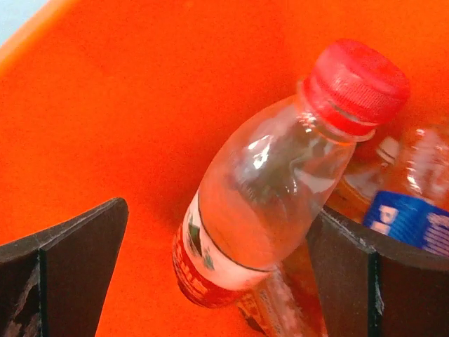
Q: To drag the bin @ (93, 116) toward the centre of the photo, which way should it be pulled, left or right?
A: Right.
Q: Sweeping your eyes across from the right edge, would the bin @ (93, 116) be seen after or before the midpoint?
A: After.
